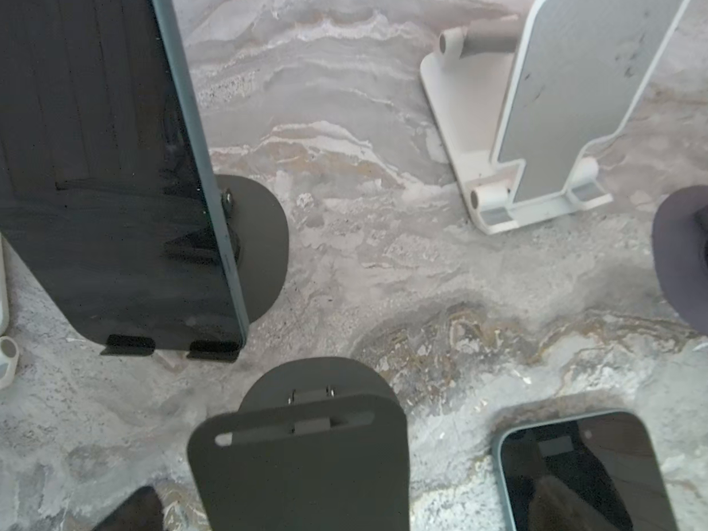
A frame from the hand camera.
Right or left: which way would the white stand at column 535, row 90 need to move to be horizontally centred in the frame?
left
Pretend the robot grabs the phone stand at column 302, row 475 and brings it to the white stand at column 535, row 90. Does the gripper carry it left or right in the frame?
right
camera-relative depth of the phone stand at column 302, row 475 versus the white stand at column 535, row 90: farther or closer?
closer
If the white stand at column 535, row 90 were slid to the phone stand at column 302, row 475, which way would it move in the image, down or up?
down
